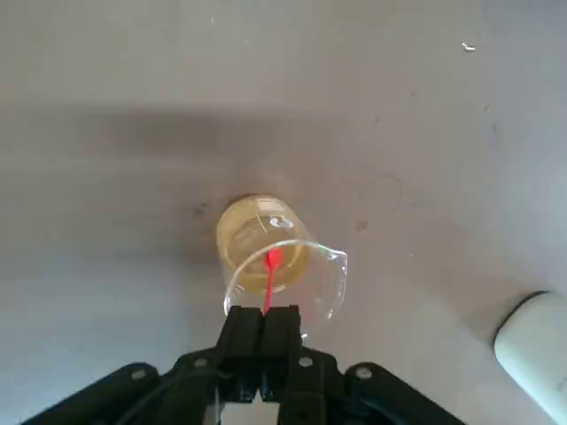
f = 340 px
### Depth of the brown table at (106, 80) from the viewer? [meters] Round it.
Around 0.22 m.

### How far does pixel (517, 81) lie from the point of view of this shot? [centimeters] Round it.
It's about 30 cm away.

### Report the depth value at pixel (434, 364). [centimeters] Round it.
I'd say 44 cm.

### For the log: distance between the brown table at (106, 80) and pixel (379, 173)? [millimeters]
Somewhere around 222 mm.

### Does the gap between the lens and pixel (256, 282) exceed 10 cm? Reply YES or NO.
YES

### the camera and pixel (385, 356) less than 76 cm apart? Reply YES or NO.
YES

